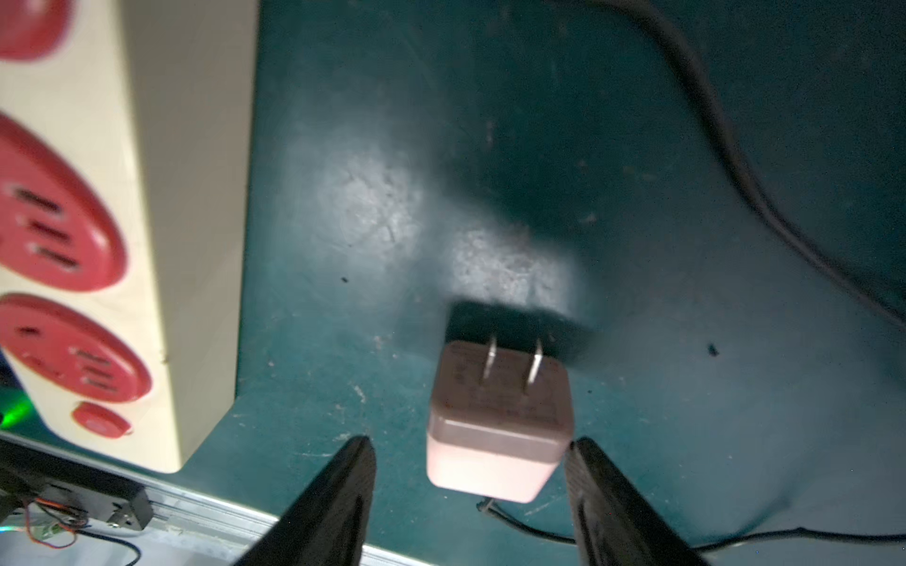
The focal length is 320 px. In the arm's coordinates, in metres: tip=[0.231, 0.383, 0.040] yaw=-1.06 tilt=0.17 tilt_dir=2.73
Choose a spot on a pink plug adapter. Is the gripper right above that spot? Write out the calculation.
Pink plug adapter: pixel (497, 420)
Going straight down, the gripper lands at: (466, 457)
Error right in the image ≈ 0.008 m
Error up in the image ≈ 0.017 m
Image right, in the arm's axes = (cos(yaw), sin(yaw)) = (cos(-1.06), sin(-1.06)) = (0.489, -0.872)
Image up, in the arm's axes = (-sin(yaw), cos(yaw)) = (0.872, 0.489)
Move = error right × image right + error up × image up = 0.008 × (0.489, -0.872) + 0.017 × (0.872, 0.489) = (0.019, 0.001) m
New position = tip + move = (0.231, 0.383) + (0.019, 0.001) = (0.250, 0.384) m
Distance to move = √(0.019² + 0.001²) = 0.019 m
Lined up (within 0.02 m)? 0.019 < 0.02, so yes
